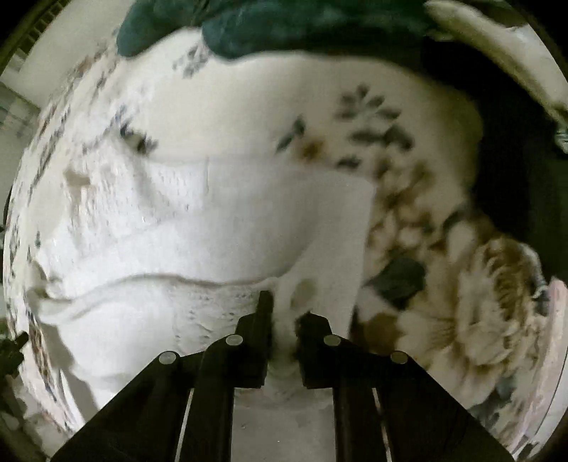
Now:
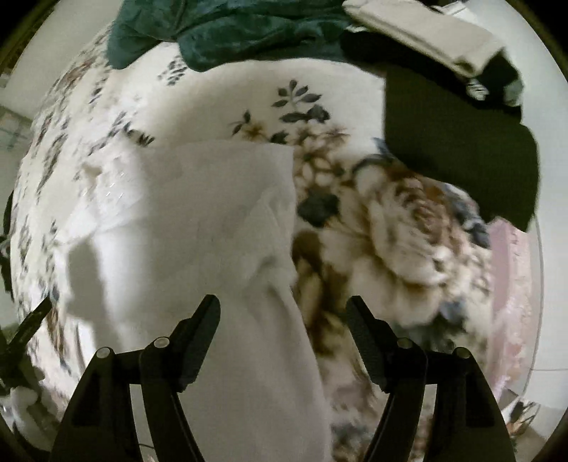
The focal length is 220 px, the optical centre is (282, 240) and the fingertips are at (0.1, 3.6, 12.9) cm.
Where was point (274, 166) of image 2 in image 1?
[347, 207]
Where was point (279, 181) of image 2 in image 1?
[351, 229]
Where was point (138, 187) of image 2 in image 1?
[129, 212]
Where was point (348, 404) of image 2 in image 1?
out of view
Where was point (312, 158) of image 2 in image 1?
[397, 203]
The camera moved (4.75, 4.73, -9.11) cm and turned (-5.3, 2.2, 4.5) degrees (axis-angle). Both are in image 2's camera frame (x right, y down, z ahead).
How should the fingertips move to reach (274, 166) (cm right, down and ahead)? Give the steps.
In image 1: (347, 207)
Lens distortion: small
Without the rotation = (347, 207) rotated by (5.3, -2.2, -4.5) degrees = (335, 182)
Shift in x = 335 - 274 = 61 px
Pixels from centre = 335 - 282 = 53 px
Depth = (focal length * move right - pixels from centre * move ahead) / shift = (220 * 4.75 - 53 * (-9.11)) / 61 = (1045 - (-482.83)) / 61 = 1527.83 / 61 = 25.0 cm
Right of the camera ~ -0.9 cm
Down from the camera ~ -8.6 cm
Offset = (right, down, depth) - fingertips = (-0.9, -8.6, 25.0) - (0.1, 3.6, 12.9) = (-1.0, -12.2, 12.1) cm
Between the fingers? no
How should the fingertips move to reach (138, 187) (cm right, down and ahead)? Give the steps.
In image 1: (129, 212)
Lens distortion: too large to triangulate
Depth ~ 25.2 cm
Right of the camera ~ -20.0 cm
Down from the camera ~ -7.3 cm
Offset = (right, down, depth) - fingertips = (-20.0, -7.3, 25.2) - (0.1, 3.6, 12.9) = (-20.1, -10.9, 12.3) cm
Between the fingers? no
